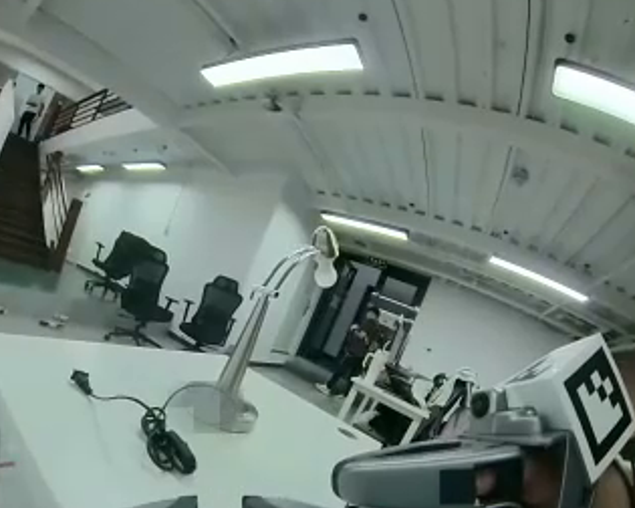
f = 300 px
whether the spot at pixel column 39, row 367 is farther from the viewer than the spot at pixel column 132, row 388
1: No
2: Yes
1: No
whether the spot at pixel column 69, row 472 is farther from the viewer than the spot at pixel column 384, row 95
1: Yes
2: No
2: No
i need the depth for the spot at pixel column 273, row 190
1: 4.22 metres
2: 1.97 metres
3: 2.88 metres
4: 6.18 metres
1: 4.22 metres
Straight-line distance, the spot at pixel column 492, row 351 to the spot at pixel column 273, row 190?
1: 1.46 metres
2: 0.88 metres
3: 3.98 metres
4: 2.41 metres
3: 3.98 metres
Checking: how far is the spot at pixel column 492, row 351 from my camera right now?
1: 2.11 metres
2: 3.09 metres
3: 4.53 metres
3: 4.53 metres
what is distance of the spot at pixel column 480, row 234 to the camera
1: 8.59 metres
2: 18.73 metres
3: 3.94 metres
3: 3.94 metres
